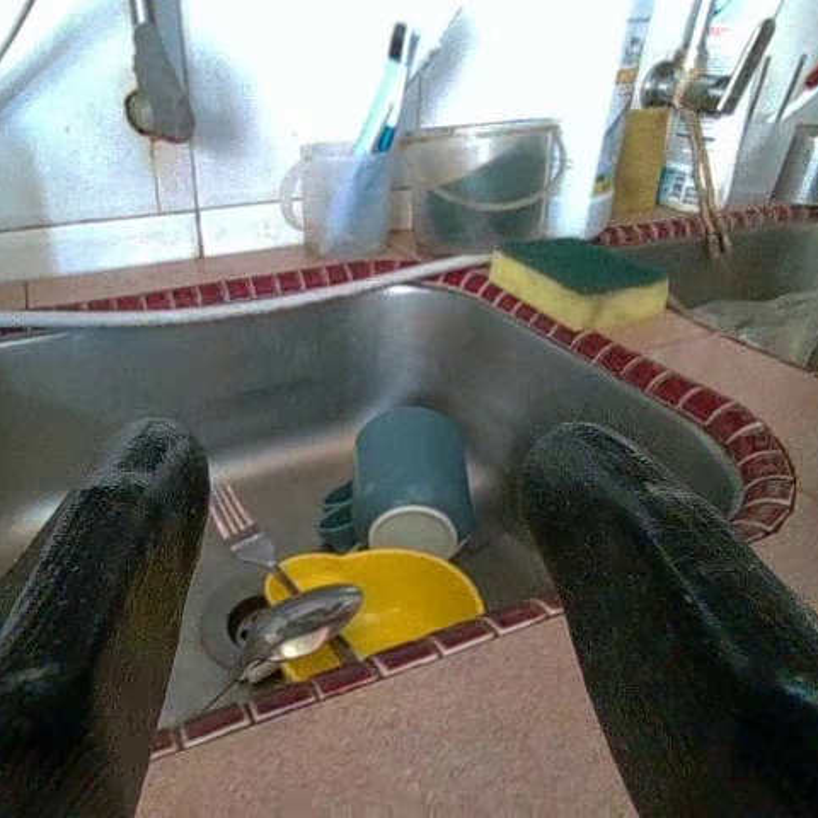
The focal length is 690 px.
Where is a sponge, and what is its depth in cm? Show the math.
Location: (590, 288)
Edge pixels: (497, 253), (656, 315)
Size in pixels = √((656 - 497)² + (315 - 253)²) = 171 px
Real size ≈ 10.7 cm
Distance = focal length · real size / size in pixels = 690 · 10.7 / 171 = 43.2 cm
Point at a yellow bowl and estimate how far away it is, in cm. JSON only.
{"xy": [416, 592], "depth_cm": 38.0}
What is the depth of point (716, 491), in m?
0.308
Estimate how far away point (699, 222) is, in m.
0.640
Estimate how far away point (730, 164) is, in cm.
63.3
